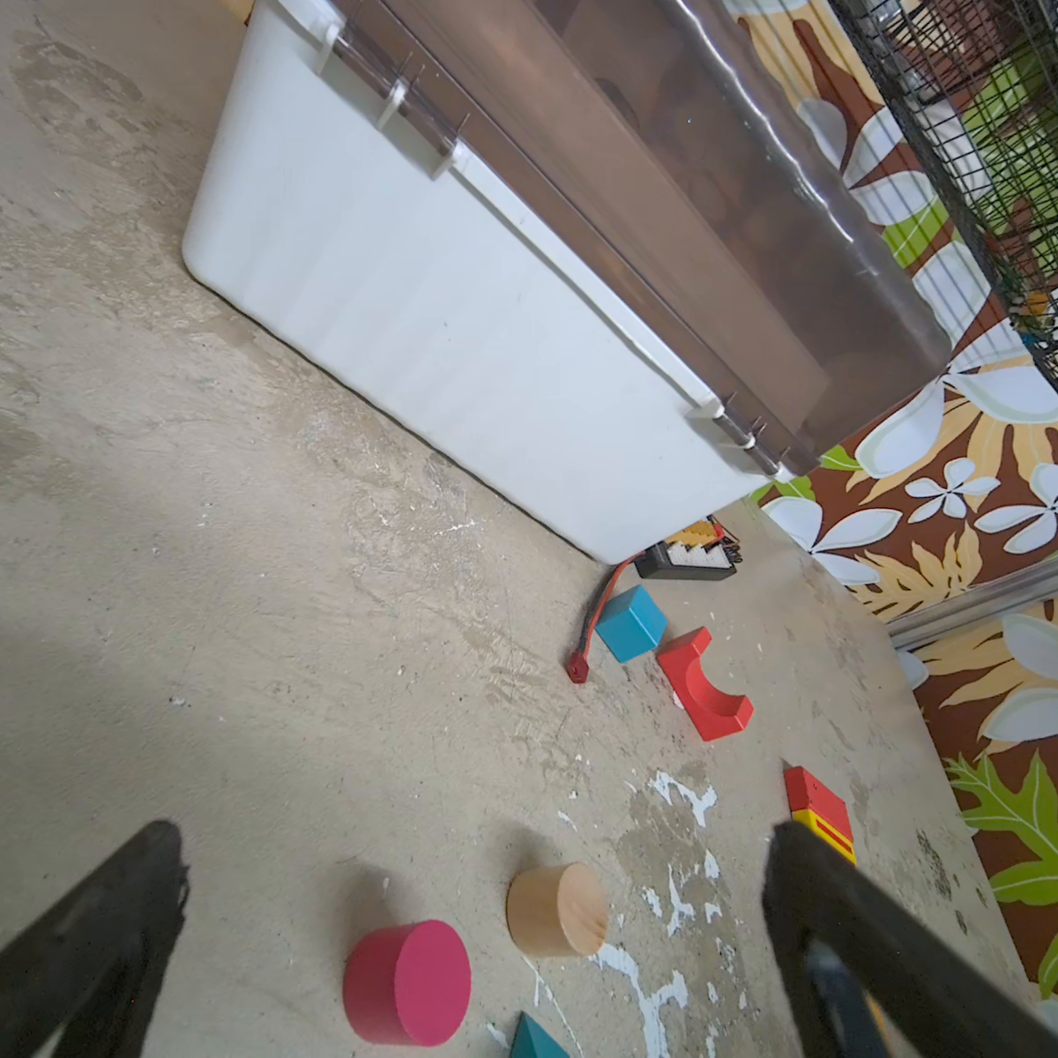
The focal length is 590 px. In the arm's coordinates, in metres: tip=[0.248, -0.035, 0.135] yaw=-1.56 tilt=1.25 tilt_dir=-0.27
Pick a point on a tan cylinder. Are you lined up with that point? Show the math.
Tan cylinder: pixel (559, 909)
Where the gripper would land if it went straight down: (183, 948)
Offset right in the picture ≈ 0.126 m
Offset up in the picture ≈ 0.016 m
Picture right, in the arm's axes = (cos(yaw), sin(yaw)) = (cos(-1.56), sin(-1.56)) = (0.011, -1.000)
Picture up, in the arm's axes = (-sin(yaw), cos(yaw)) = (1.000, 0.011)
Move = offset right × picture right + offset up × picture up = 0.126 × (0.011, -1.000) + 0.016 × (1.000, 0.011) = (0.017, -0.126) m
New position = tip + move = (0.248, -0.035) + (0.017, -0.126) = (0.265, -0.161) m
Length of the move = √(0.017² + (-0.126)²) = 0.127 m
Lined up (within 0.02 m)? 0.127 ≥ 0.02, so no
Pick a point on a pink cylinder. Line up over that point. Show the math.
Pink cylinder: pixel (408, 980)
Where the gripper would land if it went straight down: (183, 948)
Offset right in the picture ≈ 0.059 m
Offset up in the picture ≈ -0.008 m
Picture right, in the arm's axes = (cos(yaw), sin(yaw)) = (cos(-1.56), sin(-1.56)) = (0.011, -1.000)
Picture up, in the arm's axes = (-sin(yaw), cos(yaw)) = (1.000, 0.011)
Move = offset right × picture right + offset up × picture up = 0.059 × (0.011, -1.000) + (-0.008) × (1.000, 0.011) = (-0.007, -0.059) m
New position = tip + move = (0.248, -0.035) + (-0.007, -0.059) = (0.241, -0.094) m
Length of the move = √((-0.007)² + (-0.059)²) = 0.059 m
Lined up to begin with (within 0.02 m)? 0.059 ≥ 0.02, so no
